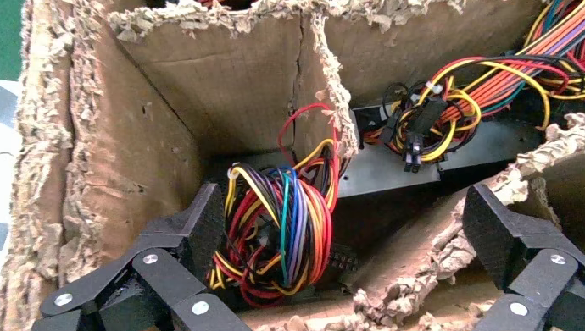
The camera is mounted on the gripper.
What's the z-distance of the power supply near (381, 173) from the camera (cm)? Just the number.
25.8
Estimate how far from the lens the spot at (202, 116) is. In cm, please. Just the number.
27.9
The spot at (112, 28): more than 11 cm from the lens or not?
yep
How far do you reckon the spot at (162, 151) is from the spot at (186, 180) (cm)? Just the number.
4.7
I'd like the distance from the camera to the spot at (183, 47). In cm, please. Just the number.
19.7
